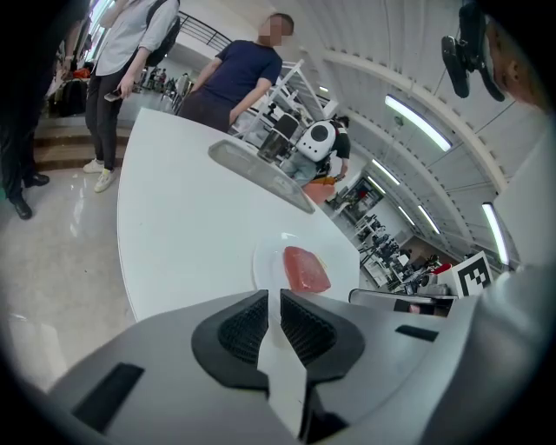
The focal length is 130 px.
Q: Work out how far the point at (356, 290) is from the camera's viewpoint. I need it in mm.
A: I'd estimate 158 millimeters.
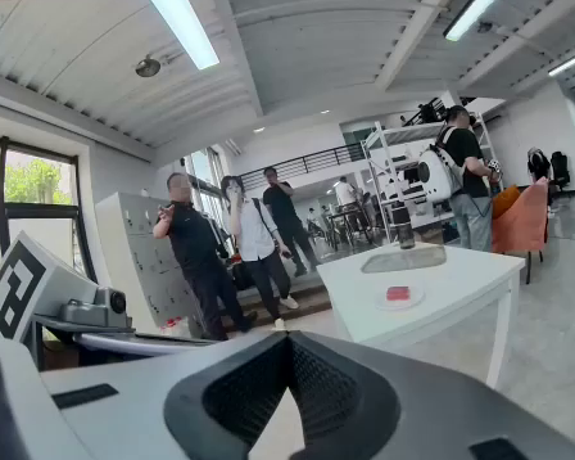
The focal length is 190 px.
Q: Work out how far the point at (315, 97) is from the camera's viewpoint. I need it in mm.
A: I'd estimate 2542 millimeters.
